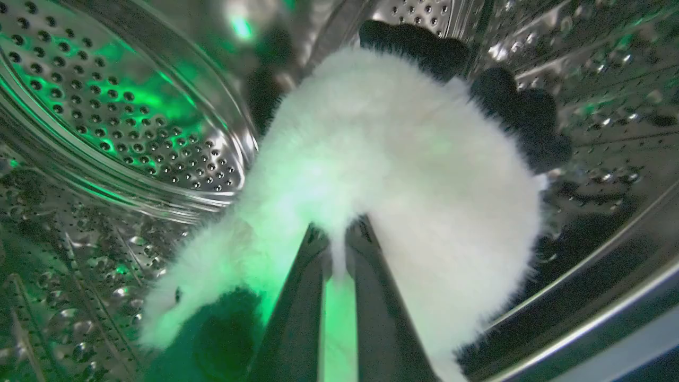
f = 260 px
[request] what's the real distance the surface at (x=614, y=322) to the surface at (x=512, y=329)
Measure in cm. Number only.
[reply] 4.2
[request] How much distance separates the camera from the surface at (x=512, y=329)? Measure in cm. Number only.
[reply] 13.0
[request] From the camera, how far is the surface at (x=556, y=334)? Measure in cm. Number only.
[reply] 11.5
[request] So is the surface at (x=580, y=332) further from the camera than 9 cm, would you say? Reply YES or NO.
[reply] YES
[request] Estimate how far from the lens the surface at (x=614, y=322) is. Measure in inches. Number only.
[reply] 4.0
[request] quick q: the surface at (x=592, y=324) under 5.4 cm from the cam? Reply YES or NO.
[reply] NO
